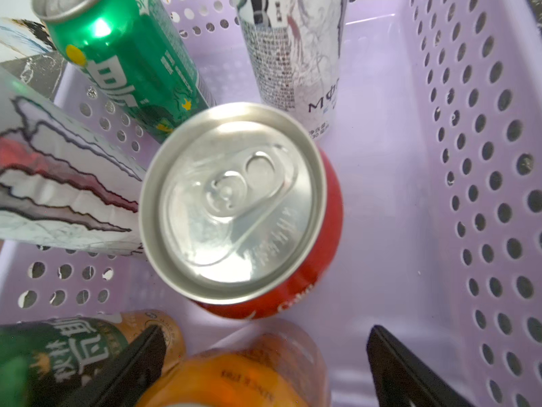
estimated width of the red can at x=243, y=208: 6.3cm
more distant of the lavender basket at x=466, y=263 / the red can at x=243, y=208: The lavender basket
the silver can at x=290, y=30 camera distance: 10.3cm
